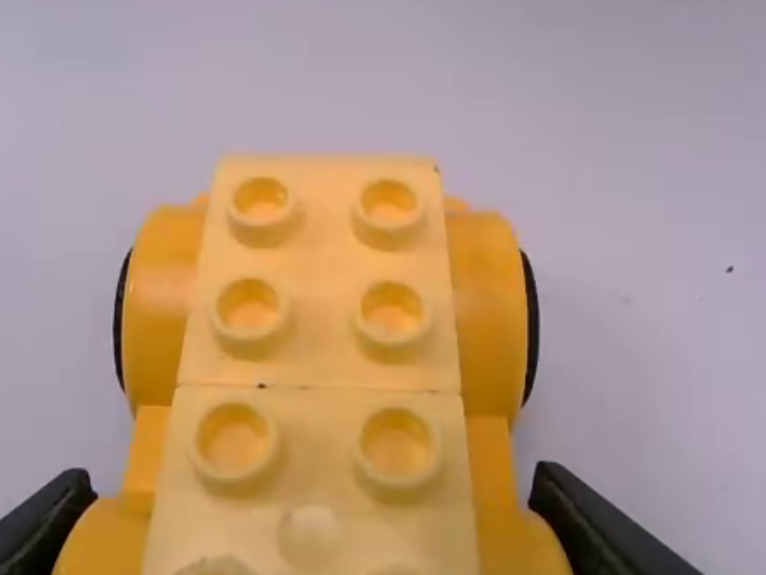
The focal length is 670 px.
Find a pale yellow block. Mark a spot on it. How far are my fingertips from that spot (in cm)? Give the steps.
Where the fingertips would meet: pixel (314, 505), depth ≈ 9.5 cm
Pale yellow block: pixel (304, 499), depth ≈ 6.7 cm
Ahead = object depth - fingertip depth = 6.7 - 9.5 = -2.8 cm
Right of the fingertips ≈ -0.1 cm
Down from the fingertips ≈ -1.1 cm
Distance = √(ahead² + right² + down²) = √((-2.8)² + (-0.1)² + (-1.1)²) = 3.0 cm
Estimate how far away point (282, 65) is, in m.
0.17
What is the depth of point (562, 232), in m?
0.14
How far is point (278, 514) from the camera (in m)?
0.07
